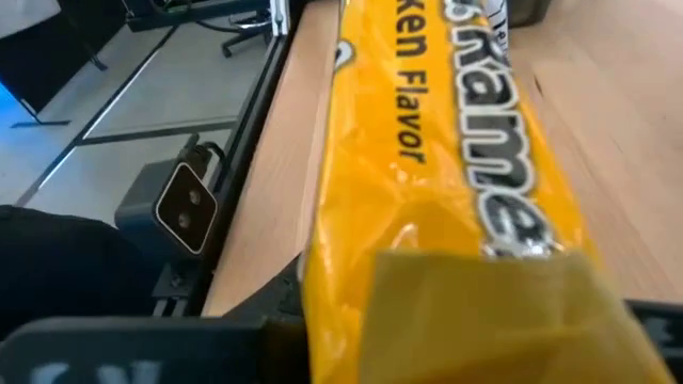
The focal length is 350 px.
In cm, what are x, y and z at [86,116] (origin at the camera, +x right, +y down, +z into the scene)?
(-154.3, -45.7, 208.1)

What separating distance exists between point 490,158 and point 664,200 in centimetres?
19.9

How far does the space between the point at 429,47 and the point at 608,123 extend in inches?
8.90

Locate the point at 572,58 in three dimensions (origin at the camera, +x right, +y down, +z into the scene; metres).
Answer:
(0.203, -0.117, 0.299)

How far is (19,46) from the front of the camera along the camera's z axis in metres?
2.059

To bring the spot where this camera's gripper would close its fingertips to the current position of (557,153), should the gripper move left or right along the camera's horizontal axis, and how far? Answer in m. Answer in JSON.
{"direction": "right", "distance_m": 0.134}

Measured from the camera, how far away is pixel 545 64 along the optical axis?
30.0 cm

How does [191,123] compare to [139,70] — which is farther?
[139,70]

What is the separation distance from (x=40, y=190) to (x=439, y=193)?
7.105 feet

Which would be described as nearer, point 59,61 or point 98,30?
point 59,61

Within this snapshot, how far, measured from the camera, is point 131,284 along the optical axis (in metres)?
0.689

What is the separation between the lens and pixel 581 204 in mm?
199

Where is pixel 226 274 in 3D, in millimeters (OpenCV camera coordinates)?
(-70, 51, 211)

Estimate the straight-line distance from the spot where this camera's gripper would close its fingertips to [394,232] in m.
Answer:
0.051

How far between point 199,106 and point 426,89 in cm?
207.6

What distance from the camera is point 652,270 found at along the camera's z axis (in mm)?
167

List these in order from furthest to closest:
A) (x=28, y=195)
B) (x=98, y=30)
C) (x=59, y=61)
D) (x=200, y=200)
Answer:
(x=98, y=30) > (x=59, y=61) > (x=28, y=195) > (x=200, y=200)

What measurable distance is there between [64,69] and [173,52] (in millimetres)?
706

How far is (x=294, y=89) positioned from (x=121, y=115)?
2.105 m

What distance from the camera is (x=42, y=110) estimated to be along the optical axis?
2209 mm

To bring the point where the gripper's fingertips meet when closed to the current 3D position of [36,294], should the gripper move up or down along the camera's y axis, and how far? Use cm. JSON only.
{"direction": "down", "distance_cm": 15.1}

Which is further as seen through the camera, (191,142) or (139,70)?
(139,70)

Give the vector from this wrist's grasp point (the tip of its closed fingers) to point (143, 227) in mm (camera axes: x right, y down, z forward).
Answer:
(-112, 0, 68)

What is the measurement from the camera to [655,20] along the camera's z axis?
0.315m

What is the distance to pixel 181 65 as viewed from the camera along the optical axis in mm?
2356

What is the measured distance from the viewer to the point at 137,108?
2.042 meters

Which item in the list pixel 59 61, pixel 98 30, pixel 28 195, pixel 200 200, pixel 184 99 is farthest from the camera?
pixel 98 30
